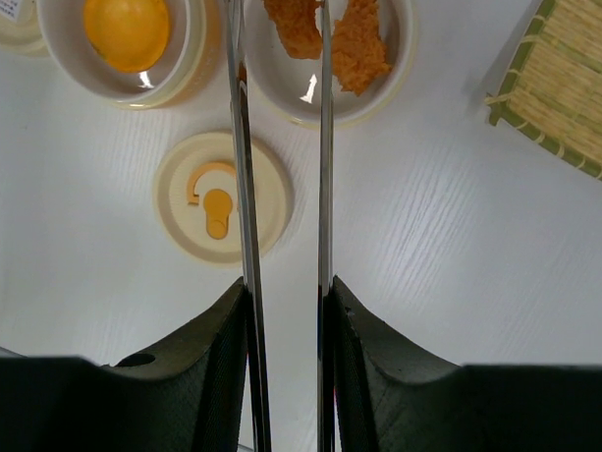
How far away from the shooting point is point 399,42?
249mm

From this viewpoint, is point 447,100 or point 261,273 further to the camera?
point 261,273

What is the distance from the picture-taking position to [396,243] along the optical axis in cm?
32.4

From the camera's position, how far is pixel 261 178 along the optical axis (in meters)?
0.308

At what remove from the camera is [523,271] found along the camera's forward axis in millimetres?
317

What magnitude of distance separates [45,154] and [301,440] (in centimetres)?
37.2

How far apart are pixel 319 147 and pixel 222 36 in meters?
0.111

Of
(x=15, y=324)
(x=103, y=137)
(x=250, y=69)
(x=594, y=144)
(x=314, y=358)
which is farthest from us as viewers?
(x=15, y=324)

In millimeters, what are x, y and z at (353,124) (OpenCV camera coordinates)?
(41, -80, 303)

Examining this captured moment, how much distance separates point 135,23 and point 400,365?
29.1cm

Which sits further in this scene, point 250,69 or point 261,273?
point 261,273

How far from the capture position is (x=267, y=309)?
1.172ft

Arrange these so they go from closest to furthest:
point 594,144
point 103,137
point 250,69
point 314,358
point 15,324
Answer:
1. point 250,69
2. point 594,144
3. point 103,137
4. point 314,358
5. point 15,324

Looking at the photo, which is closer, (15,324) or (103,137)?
(103,137)

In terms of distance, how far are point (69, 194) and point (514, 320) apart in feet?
1.357

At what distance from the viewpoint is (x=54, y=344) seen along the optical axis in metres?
0.402

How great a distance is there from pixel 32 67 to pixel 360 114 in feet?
0.934

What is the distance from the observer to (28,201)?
359 millimetres

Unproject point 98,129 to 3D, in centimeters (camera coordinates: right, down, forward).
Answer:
(-17.5, -8.4, 33.1)

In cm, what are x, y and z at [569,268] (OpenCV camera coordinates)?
(21.9, 3.5, 31.1)

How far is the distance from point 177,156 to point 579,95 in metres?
0.303

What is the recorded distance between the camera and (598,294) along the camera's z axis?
0.314 m

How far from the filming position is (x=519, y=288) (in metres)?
0.321
